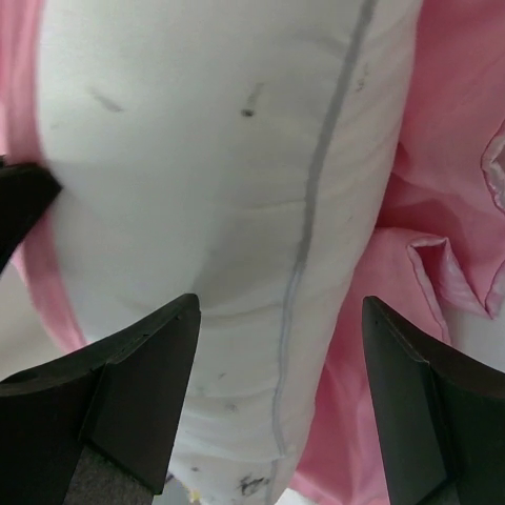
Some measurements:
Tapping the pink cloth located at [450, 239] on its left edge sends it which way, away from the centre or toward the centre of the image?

away from the centre

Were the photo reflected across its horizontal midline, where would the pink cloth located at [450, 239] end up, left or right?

right

